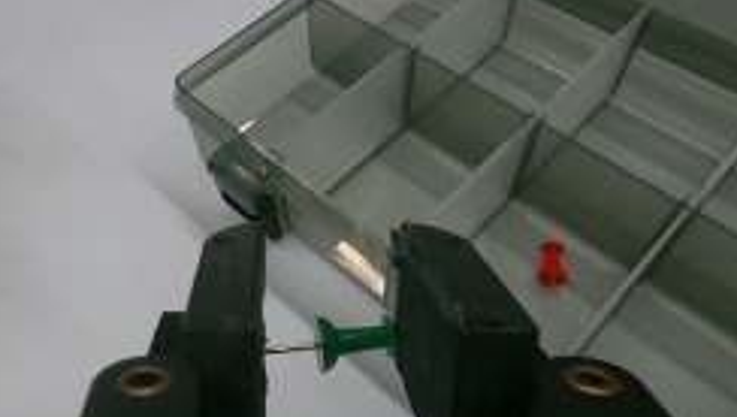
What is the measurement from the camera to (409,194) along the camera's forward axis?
23.9 centimetres

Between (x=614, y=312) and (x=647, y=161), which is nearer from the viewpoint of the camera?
(x=614, y=312)

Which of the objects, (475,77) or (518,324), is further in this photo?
(475,77)

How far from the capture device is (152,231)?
0.228m

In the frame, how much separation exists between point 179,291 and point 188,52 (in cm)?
11.8

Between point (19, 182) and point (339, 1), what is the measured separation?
14.3 cm

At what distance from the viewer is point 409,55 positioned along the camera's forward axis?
0.727ft

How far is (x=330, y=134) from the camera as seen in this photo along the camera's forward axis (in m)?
0.217

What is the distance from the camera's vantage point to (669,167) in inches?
9.71

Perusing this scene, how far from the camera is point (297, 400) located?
195 mm

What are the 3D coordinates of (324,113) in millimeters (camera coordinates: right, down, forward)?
(-14, -29, 206)

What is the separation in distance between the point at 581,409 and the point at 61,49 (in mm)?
281

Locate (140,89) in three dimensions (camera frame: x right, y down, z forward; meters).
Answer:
(-0.096, -0.050, 0.268)

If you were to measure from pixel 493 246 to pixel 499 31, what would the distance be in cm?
9.5

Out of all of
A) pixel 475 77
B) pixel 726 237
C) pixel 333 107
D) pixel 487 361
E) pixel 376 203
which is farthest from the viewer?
pixel 475 77

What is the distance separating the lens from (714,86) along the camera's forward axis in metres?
0.245

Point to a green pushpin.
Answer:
[354, 336]

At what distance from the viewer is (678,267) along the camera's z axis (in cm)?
20.7
